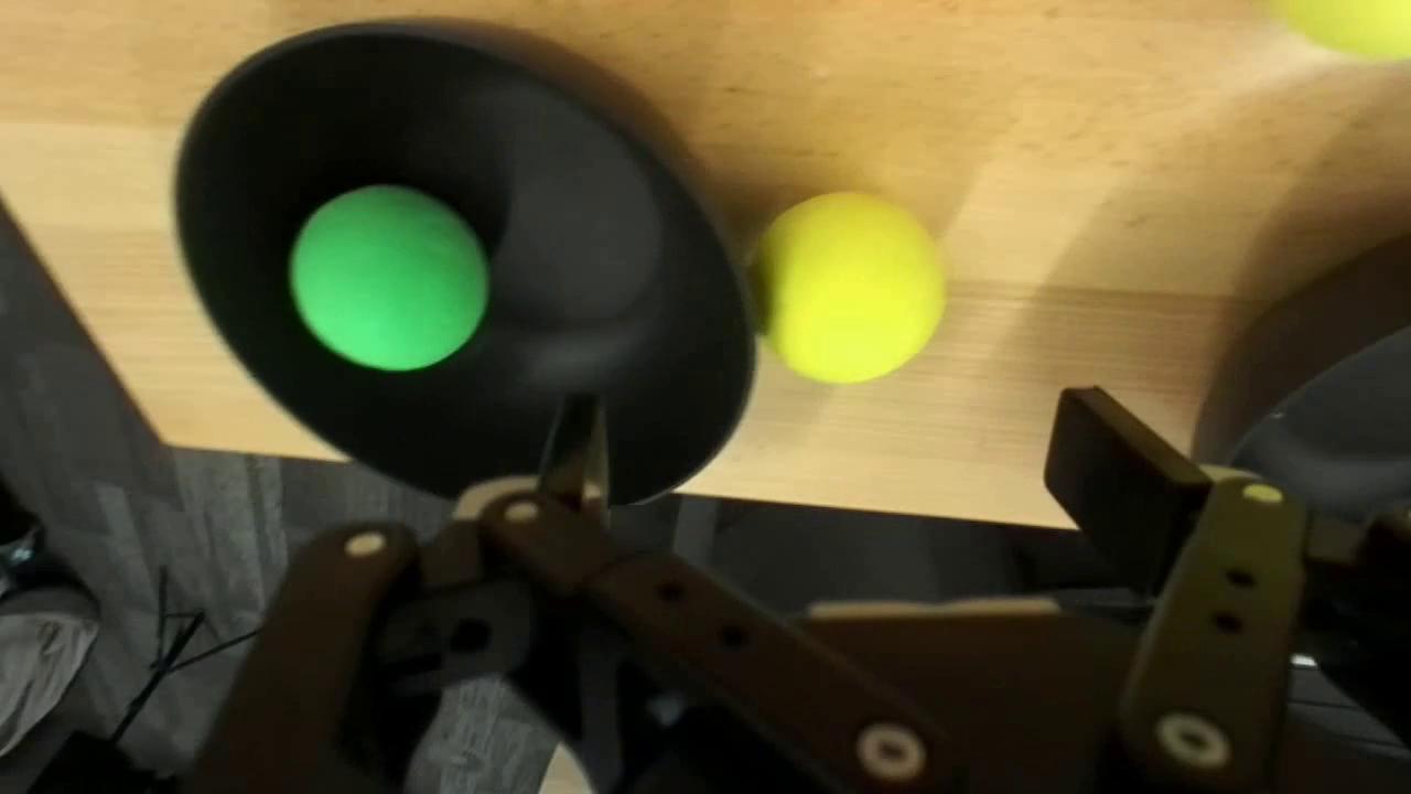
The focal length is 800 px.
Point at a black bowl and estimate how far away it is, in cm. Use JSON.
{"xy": [584, 221], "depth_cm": 27.9}
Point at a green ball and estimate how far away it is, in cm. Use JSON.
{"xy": [389, 277], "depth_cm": 24.1}
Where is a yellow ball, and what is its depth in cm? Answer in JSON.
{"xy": [855, 287], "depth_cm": 22.7}
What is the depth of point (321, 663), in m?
0.085
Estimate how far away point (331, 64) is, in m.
0.208
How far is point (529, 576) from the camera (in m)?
0.105
